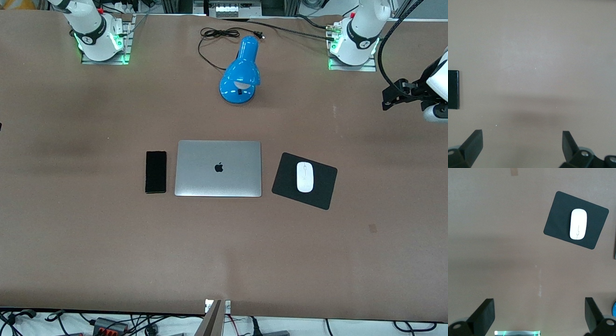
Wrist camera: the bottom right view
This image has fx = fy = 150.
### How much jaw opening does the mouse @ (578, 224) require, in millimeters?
Approximately 58mm

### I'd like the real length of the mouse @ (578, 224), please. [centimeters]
Approximately 11.3cm

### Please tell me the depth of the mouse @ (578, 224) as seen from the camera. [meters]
Approximately 0.557m

